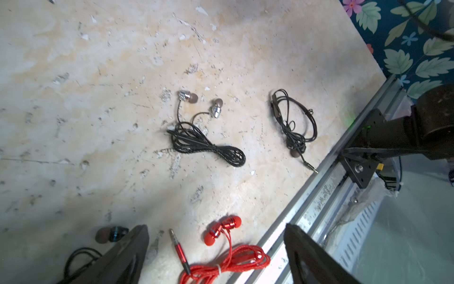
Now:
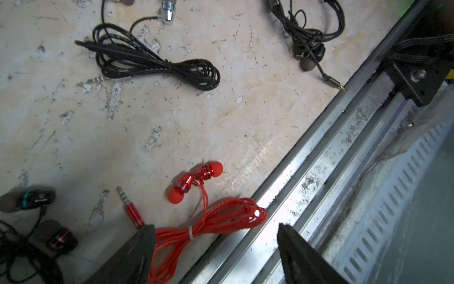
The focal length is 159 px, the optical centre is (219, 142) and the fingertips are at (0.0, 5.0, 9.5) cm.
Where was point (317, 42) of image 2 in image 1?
[301, 142]
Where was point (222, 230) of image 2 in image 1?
[240, 269]
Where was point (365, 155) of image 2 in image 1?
[329, 220]
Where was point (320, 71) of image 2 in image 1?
[302, 159]
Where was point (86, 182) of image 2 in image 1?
[149, 223]
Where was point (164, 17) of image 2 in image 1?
[213, 115]
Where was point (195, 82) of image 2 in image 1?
[229, 160]
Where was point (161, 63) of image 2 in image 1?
[212, 147]
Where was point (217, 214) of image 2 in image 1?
[235, 256]
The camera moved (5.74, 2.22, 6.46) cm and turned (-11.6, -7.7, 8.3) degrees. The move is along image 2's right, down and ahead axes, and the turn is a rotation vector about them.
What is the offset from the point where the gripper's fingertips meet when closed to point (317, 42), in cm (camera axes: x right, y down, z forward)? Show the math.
In image 1: (301, 142)
Lens distortion: small, but non-square pixels can throw off triangulation
Estimated depth ≈ 15.1 cm
Right of the camera ≈ 9.4 cm
Down from the camera ≈ -8.9 cm
From the fingertips = (right, down, depth) - fingertips = (9.4, -8.9, 15.1) - (0.0, 5.0, 9.5) = (9.4, -13.9, 5.6) cm
Is that point where the fingertips would close? no
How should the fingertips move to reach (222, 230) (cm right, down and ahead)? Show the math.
In image 1: (240, 269)
Lens distortion: small
With the camera's turn undone = (240, 269) rotated by (11.6, 7.7, -8.3) degrees = (273, 221)
Parallax in x = 273 - 222 = 51 px
Pixels from centre = 273 - 219 = 54 px
Depth = (focal length * move right - pixels from centre * move ahead) / parallax = (159 * 5.74 - 54 * 6.46) / 51 = (912.66 - 348.84) / 51 = 563.82 / 51 = 11.1 cm
Right of the camera ≈ 0.2 cm
Down from the camera ≈ 5.8 cm
From the fingertips = (right, down, depth) - fingertips = (0.2, 5.8, 11.1) - (0.0, 5.0, 9.5) = (0.2, 0.8, 1.6) cm
Is that point where the fingertips would close? maybe
